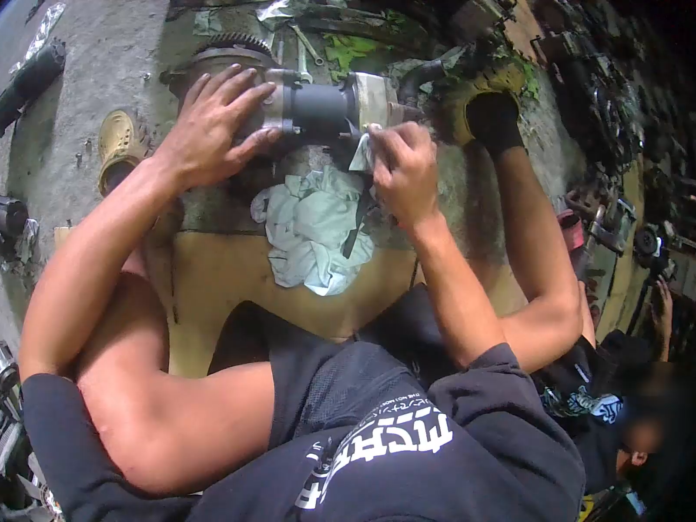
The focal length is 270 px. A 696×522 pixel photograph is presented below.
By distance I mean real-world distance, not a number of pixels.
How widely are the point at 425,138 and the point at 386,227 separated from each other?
219 millimetres

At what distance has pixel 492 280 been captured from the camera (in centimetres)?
60.3

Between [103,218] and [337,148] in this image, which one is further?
[337,148]

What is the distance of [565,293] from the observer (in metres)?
0.34

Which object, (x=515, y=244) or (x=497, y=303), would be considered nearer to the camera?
(x=515, y=244)

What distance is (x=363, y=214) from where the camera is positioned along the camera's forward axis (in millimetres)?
469

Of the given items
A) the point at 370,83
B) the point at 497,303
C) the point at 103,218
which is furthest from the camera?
the point at 497,303

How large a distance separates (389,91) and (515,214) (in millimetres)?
283

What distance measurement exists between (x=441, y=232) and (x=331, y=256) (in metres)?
0.21

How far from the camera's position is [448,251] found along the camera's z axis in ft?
1.04

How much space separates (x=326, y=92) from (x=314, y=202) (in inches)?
7.14

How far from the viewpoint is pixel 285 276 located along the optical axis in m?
0.46

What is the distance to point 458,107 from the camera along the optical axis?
1.268 feet

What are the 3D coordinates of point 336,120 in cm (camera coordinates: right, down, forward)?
(-1.3, -21.3, 36.6)

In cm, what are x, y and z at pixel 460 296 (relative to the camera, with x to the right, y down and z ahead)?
(14.0, 4.3, 31.2)

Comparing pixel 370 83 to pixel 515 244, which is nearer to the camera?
pixel 370 83

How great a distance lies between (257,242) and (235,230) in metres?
0.04

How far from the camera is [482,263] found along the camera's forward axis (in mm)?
577

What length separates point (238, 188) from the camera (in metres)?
0.43

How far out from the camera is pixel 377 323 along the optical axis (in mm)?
516

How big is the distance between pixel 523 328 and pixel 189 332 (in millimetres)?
638

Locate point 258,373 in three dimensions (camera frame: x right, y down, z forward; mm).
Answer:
(-112, 144, 308)

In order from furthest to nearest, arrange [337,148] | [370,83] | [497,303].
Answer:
[497,303]
[337,148]
[370,83]
